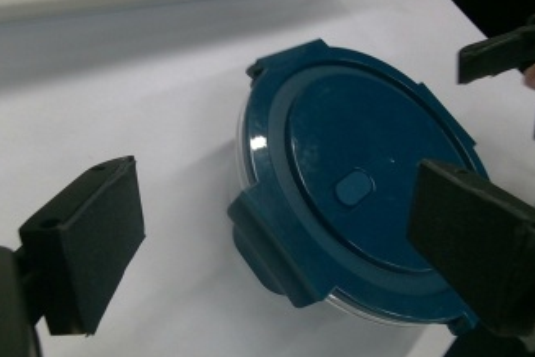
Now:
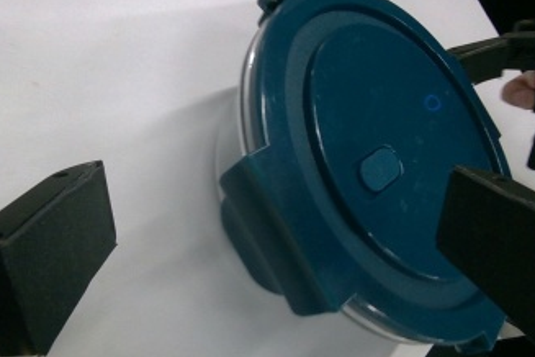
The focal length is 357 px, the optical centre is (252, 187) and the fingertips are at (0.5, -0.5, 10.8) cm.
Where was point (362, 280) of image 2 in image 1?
[344, 275]
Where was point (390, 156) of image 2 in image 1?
[362, 176]
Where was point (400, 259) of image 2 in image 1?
[377, 257]
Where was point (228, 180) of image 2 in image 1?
[233, 211]
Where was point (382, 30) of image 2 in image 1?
[351, 76]
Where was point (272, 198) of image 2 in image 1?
[264, 219]
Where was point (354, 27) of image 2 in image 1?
[325, 78]
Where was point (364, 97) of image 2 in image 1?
[336, 132]
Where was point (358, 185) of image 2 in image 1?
[335, 202]
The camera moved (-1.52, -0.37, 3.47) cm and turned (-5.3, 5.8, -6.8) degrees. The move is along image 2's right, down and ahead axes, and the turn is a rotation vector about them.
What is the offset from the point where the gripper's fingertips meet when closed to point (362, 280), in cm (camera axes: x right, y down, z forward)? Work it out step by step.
Match in image 1: (344, 275)
Lens distortion: small
With the camera's turn undone = (344, 275) rotated by (5.3, -5.8, 6.8) degrees = (296, 247)
Disparity in x = 296 - 362 = -66 px
Pixels from centre = 296 - 252 = 44 px
Depth = (focal length * move right - pixels from centre * move ahead) / disparity = (357 * (-1.52) - 44 * 3.47) / (-66) = (-542.64 - 152.68) / (-66) = -695.32 / (-66) = 10.5 cm
Right of the camera = (x - centre x) * depth / focal length = (362 - 252) * 10.5 / 357 = 3.2 cm
Down from the camera = (y - centre y) * depth / focal length = (280 - 187) * 10.5 / 357 = 2.7 cm
From the fingertips = (right, down, depth) - fingertips = (3.2, 2.7, 10.5) - (0.5, -0.5, 10.8) = (2.7, 3.2, -0.3) cm
Would closing now pinch that exact spot? no
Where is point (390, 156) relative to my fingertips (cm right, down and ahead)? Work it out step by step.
Match in image 1: (362, 176)
Lens distortion: small
With the camera's turn undone = (362, 176) rotated by (5.3, -5.8, 6.8) degrees = (326, 154)
Disparity in x = 326 - 390 = -64 px
Pixels from centre = 326 - 252 = 74 px
Depth = (focal length * move right - pixels from centre * move ahead) / disparity = (357 * (-1.52) - 74 * 3.47) / (-64) = (-542.64 - 256.78) / (-64) = -799.42 / (-64) = 12.5 cm
Right of the camera = (x - centre x) * depth / focal length = (390 - 252) * 12.5 / 357 = 4.8 cm
Down from the camera = (y - centre y) * depth / focal length = (156 - 187) * 12.5 / 357 = -1.1 cm
From the fingertips = (right, down, depth) - fingertips = (4.8, -1.1, 12.5) - (0.5, -0.5, 10.8) = (4.3, -0.6, 1.7) cm
Would closing now pinch that exact spot? no
